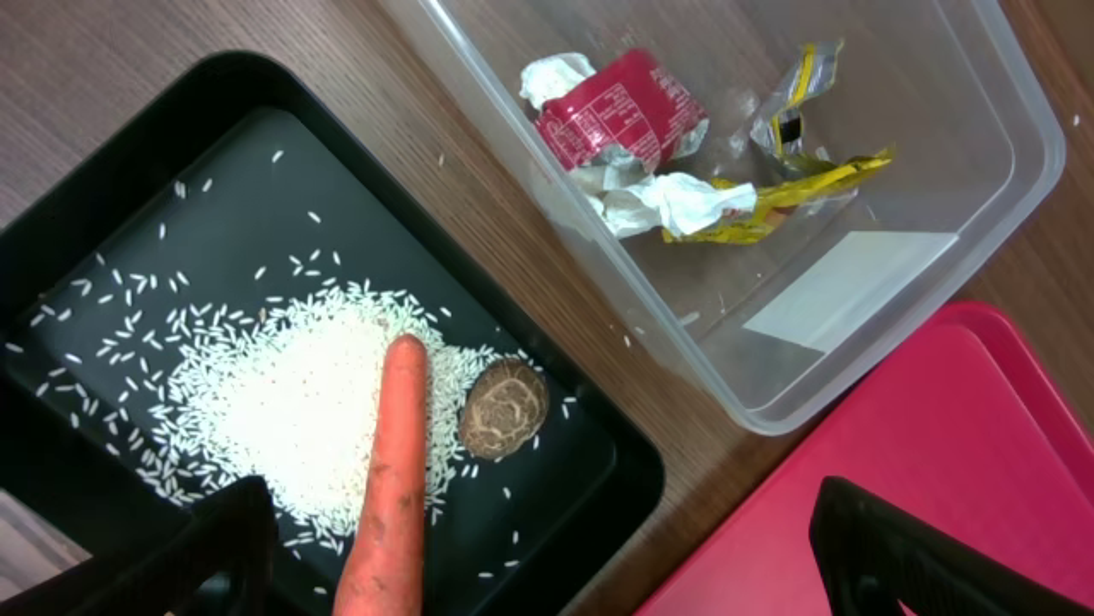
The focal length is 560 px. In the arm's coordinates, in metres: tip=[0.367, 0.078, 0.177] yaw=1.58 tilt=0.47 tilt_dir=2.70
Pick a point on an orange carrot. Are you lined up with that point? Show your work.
Orange carrot: at (382, 575)
Going straight down, the gripper lands at: (465, 363)
Gap right in the image: about -0.038 m
Gap up in the image: about -0.088 m
Image right, in the arm's axes = (cos(yaw), sin(yaw)) = (cos(1.58), sin(1.58)) = (-0.009, 1.000)
Image up, in the arm's axes = (-sin(yaw), cos(yaw)) = (-1.000, -0.009)
Move = gap right * image right + gap up * image up = -0.038 * (-0.009, 1.000) + (-0.088) * (-1.000, -0.009) = (0.088, -0.037) m
Goal = tip + move = (0.367, 0.078) + (0.088, -0.037) = (0.455, 0.041) m
Length of the move = sqrt(0.088^2 + (-0.037)^2) = 0.095 m
Lined up (within 0.02 m)? 0.095 >= 0.02, so no
